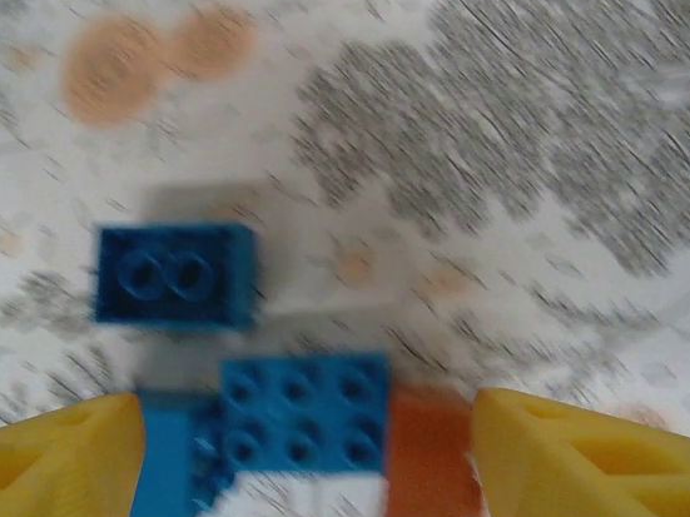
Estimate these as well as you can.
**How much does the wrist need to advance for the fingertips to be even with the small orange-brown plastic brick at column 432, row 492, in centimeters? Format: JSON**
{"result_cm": 0.9}

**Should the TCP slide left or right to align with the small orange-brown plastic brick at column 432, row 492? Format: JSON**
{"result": "right"}

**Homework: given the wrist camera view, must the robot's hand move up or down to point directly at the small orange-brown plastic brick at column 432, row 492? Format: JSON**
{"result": "down"}

